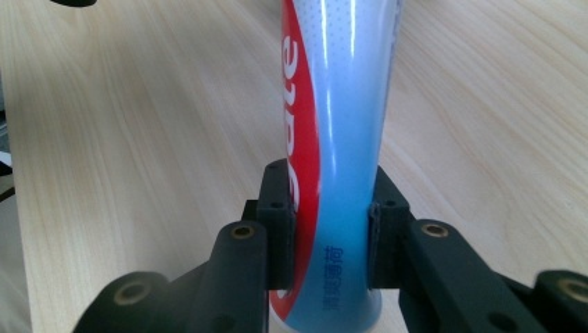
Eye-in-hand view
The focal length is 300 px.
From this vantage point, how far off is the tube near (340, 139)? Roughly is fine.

I'd say 0.07 metres.

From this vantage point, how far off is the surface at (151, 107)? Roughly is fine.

I'd say 0.22 metres.

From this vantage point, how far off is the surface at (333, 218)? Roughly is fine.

I'd say 0.08 metres.

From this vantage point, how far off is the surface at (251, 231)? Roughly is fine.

I'd say 0.07 metres.

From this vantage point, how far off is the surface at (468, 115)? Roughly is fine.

I'd say 0.18 metres.

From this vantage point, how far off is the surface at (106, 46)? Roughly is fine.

I'd say 0.25 metres.

